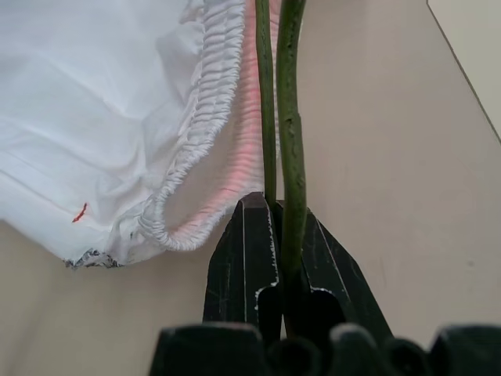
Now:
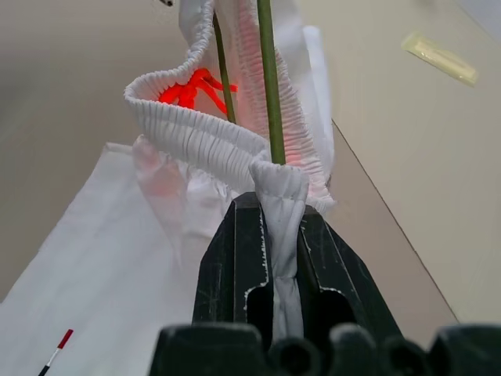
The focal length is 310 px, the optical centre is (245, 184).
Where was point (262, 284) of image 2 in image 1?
on the gripper
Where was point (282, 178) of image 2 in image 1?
moved
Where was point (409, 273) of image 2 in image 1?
[466, 115]
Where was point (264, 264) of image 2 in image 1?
on the gripper
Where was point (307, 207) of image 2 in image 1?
on the gripper
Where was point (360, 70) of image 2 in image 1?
out of view
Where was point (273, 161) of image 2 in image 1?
moved
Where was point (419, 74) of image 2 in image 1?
out of view
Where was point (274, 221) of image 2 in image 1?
moved
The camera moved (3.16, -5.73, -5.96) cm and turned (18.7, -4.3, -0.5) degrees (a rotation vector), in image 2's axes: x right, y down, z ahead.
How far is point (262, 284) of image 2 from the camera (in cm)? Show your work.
Match in image 1: it moves with the camera, so can't triangulate
Depth ≈ 5.8 cm
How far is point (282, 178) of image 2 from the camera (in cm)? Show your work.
Match in image 1: it moved, so can't triangulate
Depth ≈ 7.5 cm
